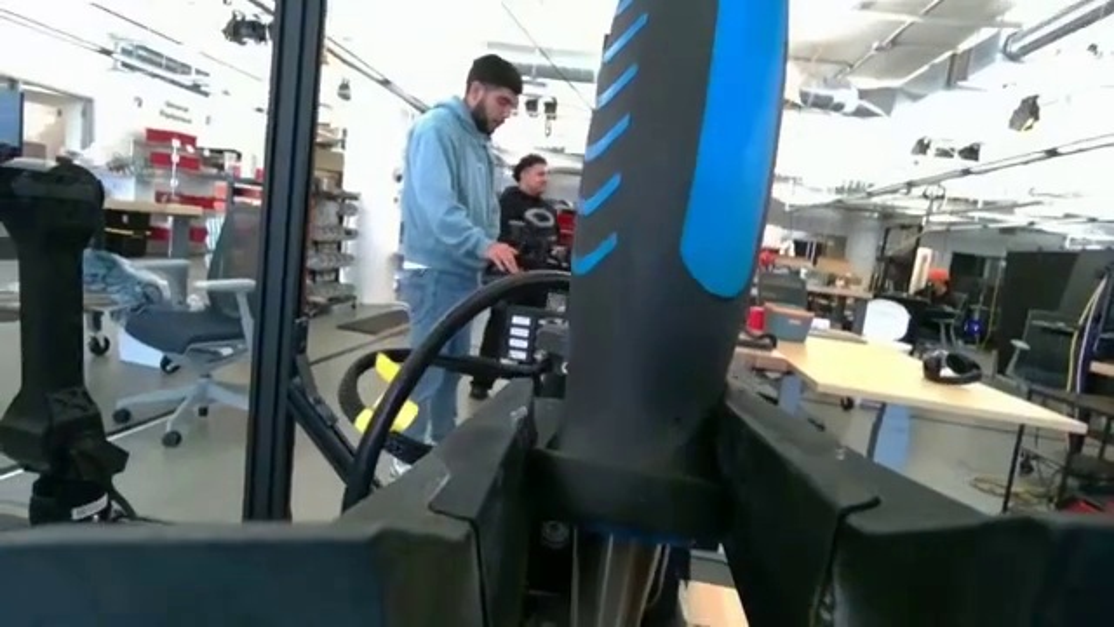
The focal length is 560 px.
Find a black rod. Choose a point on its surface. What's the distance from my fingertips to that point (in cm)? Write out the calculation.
Where the fingertips would meet: pixel (608, 404), depth: about 10.9 cm
Black rod: pixel (272, 363), depth: about 55.0 cm
Forward = object depth - fingertip depth = 55.0 - 10.9 = 44.1 cm
Right of the fingertips: about -28.7 cm
Down from the fingertips: about 3.6 cm
Straight-line distance = sqrt(forward^2 + right^2 + down^2) = sqrt(44.1^2 + (-28.7)^2 + 3.6^2) = 52.7 cm
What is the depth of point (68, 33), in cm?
459.4
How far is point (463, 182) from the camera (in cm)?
183.5
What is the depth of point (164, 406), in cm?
305.6
